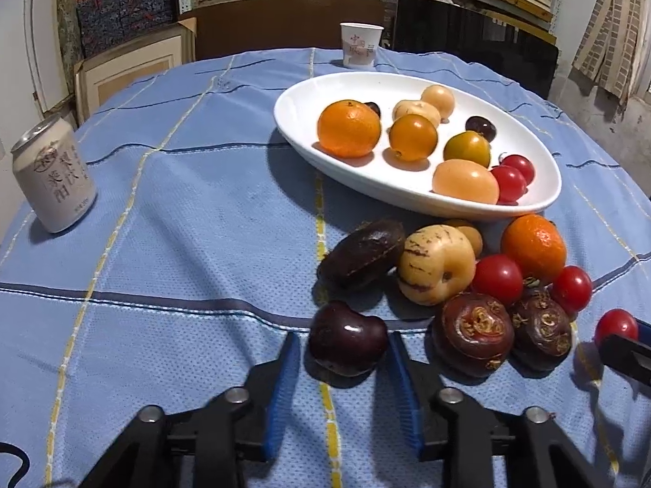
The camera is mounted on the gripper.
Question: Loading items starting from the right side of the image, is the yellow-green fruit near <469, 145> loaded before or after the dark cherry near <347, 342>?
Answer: before

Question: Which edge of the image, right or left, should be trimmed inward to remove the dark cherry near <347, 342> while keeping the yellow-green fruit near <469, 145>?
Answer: left

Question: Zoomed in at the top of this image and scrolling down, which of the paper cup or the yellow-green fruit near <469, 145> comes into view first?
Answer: the paper cup

